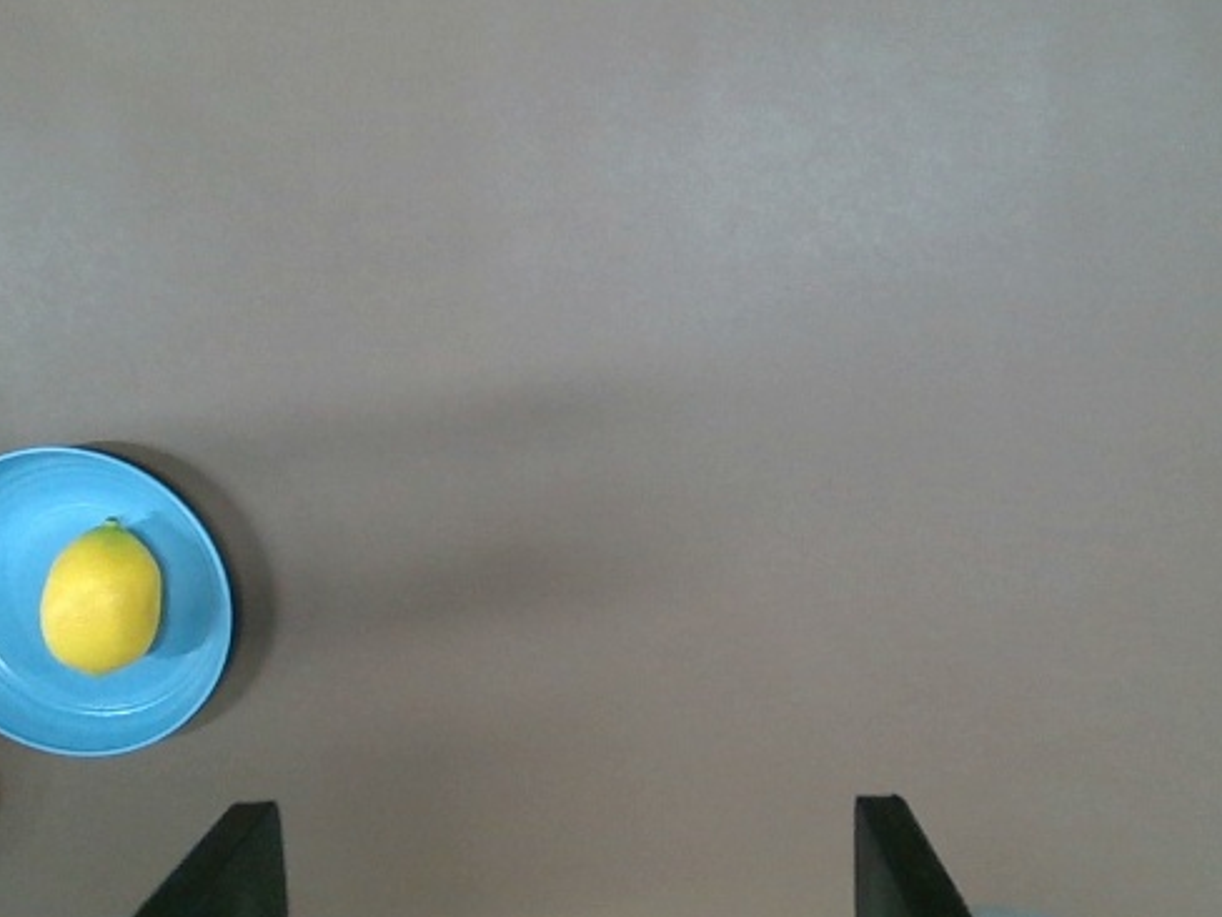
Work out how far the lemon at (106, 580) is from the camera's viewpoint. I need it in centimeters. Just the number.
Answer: 55.8
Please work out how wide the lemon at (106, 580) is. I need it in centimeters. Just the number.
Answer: 7.9
